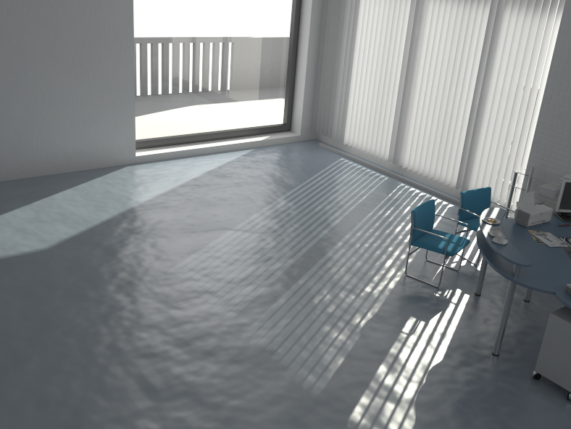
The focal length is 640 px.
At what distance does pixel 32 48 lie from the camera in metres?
7.86

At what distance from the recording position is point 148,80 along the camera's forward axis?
30.4 feet

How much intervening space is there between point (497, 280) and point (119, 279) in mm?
3827

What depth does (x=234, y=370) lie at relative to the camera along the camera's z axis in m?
4.91

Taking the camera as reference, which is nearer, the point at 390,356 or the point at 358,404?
the point at 358,404

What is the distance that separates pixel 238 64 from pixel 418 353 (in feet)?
20.4

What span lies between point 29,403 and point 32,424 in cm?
22

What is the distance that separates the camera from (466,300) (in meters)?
6.21

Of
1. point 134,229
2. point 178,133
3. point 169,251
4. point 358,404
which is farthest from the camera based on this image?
point 178,133

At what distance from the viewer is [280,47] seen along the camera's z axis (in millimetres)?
10469

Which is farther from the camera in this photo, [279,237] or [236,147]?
[236,147]

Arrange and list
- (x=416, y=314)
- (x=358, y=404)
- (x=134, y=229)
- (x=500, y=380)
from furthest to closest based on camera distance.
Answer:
(x=134, y=229) > (x=416, y=314) > (x=500, y=380) > (x=358, y=404)

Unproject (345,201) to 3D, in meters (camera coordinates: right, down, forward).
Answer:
(0.79, -0.17, 8.48)

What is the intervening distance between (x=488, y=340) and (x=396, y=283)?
1158mm

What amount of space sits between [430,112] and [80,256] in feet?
16.8

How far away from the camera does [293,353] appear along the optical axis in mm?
5168

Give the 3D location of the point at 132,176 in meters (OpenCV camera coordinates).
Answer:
(-2.05, -0.51, 8.73)

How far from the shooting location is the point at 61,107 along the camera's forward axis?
8323 millimetres

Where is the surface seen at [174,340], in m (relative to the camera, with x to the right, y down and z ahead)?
(-0.89, 1.02, 5.22)

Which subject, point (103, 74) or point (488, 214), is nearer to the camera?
point (488, 214)

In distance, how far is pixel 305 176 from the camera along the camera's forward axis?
9277 millimetres

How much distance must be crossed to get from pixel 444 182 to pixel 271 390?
508cm

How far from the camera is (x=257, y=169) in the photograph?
30.9 ft
